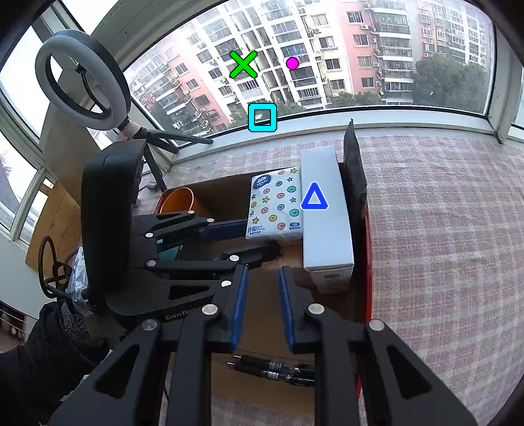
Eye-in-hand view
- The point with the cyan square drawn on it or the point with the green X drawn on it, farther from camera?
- the point with the cyan square drawn on it
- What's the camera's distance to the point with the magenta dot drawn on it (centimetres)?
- 28.2 centimeters
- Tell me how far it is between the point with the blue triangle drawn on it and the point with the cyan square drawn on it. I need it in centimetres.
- 32.6 centimeters
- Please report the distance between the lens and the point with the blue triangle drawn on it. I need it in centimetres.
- 16.0 centimeters
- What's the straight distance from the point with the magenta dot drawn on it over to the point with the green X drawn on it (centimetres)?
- 9.2 centimeters
